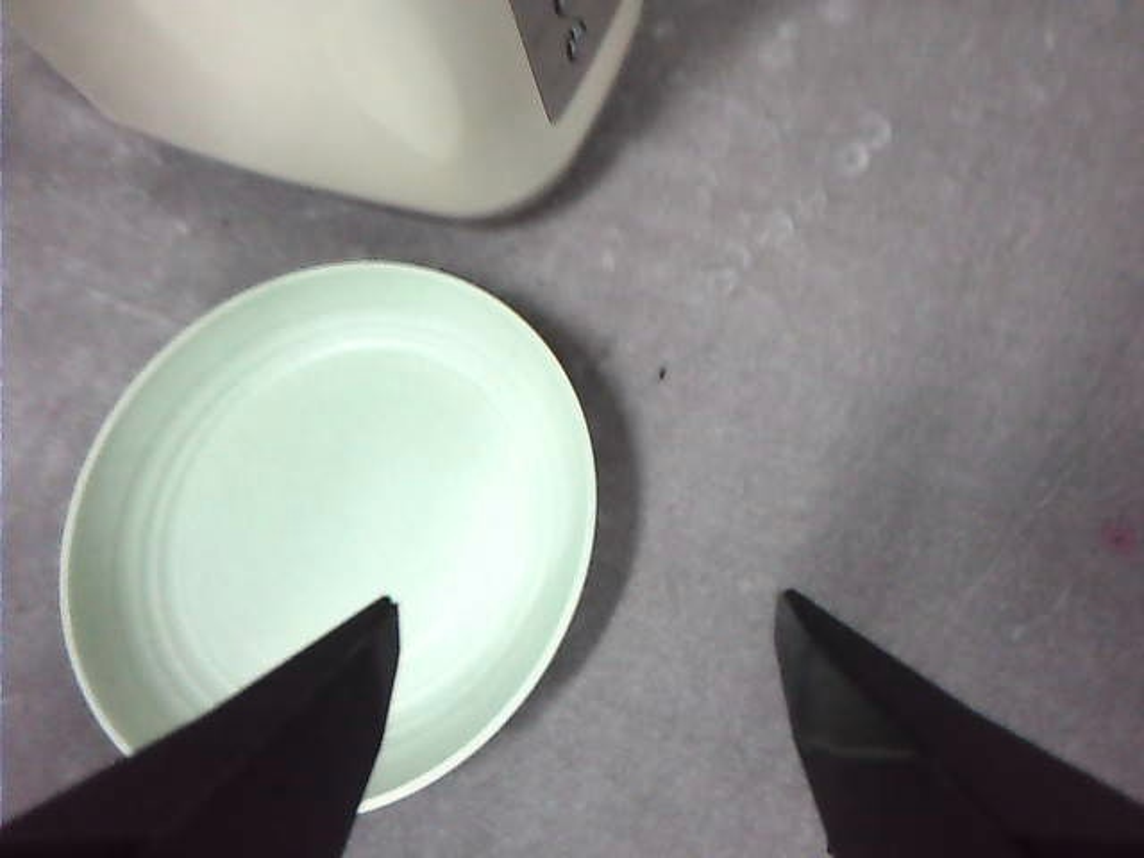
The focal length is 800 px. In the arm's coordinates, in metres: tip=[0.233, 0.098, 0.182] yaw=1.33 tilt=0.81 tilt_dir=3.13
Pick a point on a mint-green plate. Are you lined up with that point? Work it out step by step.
Mint-green plate: at (363, 433)
Spot straight below the gripper: (697, 710)
Gap right in the picture ≈ -0.126 m
Gap up in the picture ≈ 0.104 m
Picture right, in the arm's axes = (cos(yaw), sin(yaw)) = (cos(1.33), sin(1.33)) = (0.238, 0.971)
Picture up, in the arm's axes = (-sin(yaw), cos(yaw)) = (-0.971, 0.238)
Move = gap right * picture right + gap up * picture up = -0.126 * (0.238, 0.971) + 0.104 * (-0.971, 0.238) = (-0.131, -0.098) m
New position = tip + move = (0.233, 0.098) + (-0.131, -0.098) = (0.102, 0.000) m
Distance to move = sqrt((-0.131)^2 + (-0.098)^2) = 0.164 m
Lined up (within 0.02 m)? 0.164 >= 0.02, so no
